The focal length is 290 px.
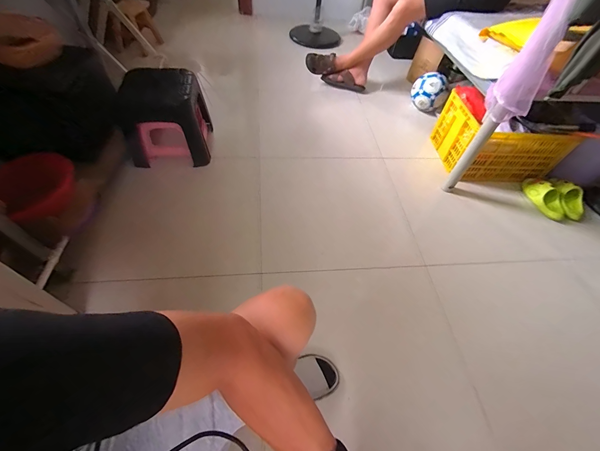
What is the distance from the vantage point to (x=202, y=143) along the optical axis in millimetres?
1242

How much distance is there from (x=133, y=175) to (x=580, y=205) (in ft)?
6.389

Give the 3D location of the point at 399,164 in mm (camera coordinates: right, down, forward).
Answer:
(480, -297, 1396)

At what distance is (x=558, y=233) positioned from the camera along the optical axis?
1.255m

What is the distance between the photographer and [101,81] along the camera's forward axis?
1053mm

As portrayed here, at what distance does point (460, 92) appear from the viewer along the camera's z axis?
1.284 m

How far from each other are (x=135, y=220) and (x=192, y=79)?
2.294 feet

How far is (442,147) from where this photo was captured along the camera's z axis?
140.7cm

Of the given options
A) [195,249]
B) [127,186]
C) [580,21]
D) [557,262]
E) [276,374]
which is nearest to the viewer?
[276,374]

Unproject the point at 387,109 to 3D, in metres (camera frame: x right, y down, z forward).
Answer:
(0.539, -0.714, 1.777)

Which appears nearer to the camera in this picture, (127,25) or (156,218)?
(156,218)

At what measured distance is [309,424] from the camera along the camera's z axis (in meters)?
0.330

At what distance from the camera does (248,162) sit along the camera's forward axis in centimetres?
144.3

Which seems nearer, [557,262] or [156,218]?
[557,262]

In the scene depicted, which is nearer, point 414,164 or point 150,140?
point 150,140

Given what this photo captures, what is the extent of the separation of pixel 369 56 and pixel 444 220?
1.017m

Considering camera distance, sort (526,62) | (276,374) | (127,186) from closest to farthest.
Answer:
(276,374), (526,62), (127,186)

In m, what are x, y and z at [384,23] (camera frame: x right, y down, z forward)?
(0.434, -1.037, 1.480)

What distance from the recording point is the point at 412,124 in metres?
1.759

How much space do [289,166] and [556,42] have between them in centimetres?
94.0

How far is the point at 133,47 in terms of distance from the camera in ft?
5.816

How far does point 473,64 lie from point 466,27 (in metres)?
0.208

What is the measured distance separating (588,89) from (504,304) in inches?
32.71
